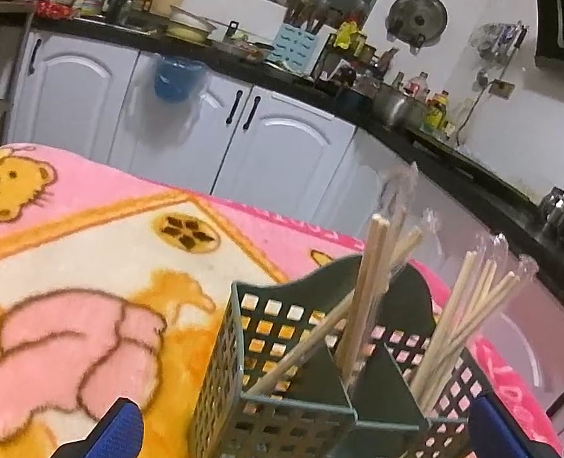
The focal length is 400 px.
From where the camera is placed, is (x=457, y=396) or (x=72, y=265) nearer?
(x=457, y=396)

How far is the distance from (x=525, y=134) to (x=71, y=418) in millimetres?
1665

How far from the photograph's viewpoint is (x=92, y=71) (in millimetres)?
1203

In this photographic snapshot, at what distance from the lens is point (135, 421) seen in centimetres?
9.9

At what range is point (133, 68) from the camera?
122.8 centimetres

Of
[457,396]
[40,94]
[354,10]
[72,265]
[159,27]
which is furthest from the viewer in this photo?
[354,10]

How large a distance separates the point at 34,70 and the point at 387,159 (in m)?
1.245

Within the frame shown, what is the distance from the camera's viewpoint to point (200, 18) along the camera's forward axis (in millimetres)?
1618

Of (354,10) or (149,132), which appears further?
(354,10)

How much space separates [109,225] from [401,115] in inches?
50.52

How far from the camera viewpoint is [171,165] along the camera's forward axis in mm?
1419

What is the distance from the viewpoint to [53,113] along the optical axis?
48.59 inches

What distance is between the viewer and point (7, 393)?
0.208m

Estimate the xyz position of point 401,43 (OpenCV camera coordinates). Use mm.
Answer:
(583, -965, 1829)

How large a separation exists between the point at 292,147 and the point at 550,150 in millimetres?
962

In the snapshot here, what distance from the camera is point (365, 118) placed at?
1.404 m

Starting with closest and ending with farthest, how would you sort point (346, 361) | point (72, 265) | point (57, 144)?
point (346, 361)
point (72, 265)
point (57, 144)

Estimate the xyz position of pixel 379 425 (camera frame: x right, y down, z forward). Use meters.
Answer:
(0.051, 0.102, 0.187)

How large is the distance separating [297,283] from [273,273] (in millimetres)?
264

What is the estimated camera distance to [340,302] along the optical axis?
9.24 inches

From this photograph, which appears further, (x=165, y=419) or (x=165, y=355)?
(x=165, y=355)

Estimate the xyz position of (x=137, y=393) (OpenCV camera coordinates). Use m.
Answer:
(-0.106, 0.115, 0.260)

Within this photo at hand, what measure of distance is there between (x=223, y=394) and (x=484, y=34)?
2.134m
